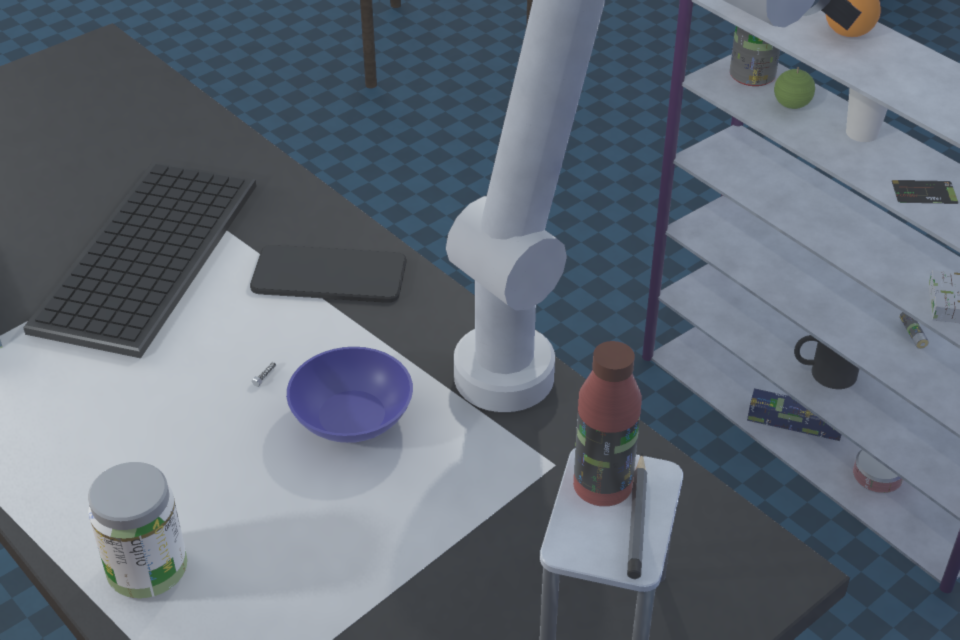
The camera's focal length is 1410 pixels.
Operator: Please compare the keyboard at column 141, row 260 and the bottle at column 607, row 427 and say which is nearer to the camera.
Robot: The bottle.
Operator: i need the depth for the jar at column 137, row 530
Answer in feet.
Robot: Roughly 3.8 feet.
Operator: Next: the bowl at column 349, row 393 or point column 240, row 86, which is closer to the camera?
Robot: The bowl at column 349, row 393.
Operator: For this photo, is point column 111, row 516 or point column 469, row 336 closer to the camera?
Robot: Point column 111, row 516.
